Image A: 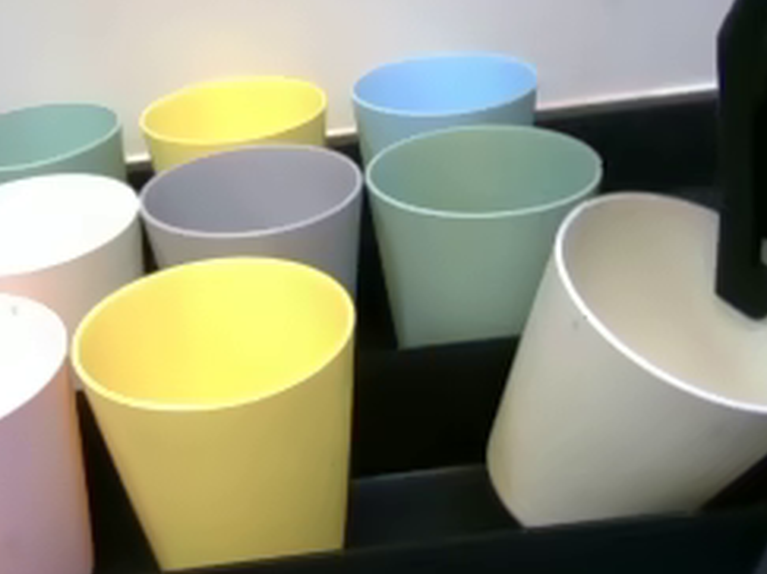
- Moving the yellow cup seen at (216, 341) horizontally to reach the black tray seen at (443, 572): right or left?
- right
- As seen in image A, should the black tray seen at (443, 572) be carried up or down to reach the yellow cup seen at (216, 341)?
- up
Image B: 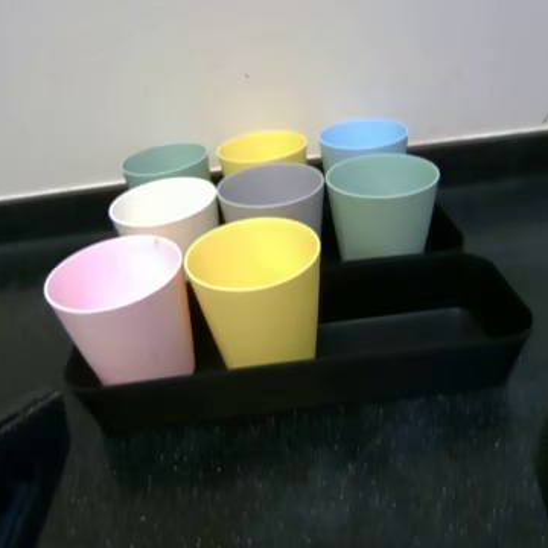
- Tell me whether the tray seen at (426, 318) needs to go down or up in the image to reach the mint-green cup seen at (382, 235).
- up
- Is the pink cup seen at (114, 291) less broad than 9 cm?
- yes
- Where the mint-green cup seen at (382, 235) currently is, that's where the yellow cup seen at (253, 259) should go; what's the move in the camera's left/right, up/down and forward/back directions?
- 8.4 cm to the right, then 1.7 cm up, then 2.5 cm forward
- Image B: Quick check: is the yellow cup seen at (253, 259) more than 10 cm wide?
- no
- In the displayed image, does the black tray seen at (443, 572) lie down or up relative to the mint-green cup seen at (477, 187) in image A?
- down
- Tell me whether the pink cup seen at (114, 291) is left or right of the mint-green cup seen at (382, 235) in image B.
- left
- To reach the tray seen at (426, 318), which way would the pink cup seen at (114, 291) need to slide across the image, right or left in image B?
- right
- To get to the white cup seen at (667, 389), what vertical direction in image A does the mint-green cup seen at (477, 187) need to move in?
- down
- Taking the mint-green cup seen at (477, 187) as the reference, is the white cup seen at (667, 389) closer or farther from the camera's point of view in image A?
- closer
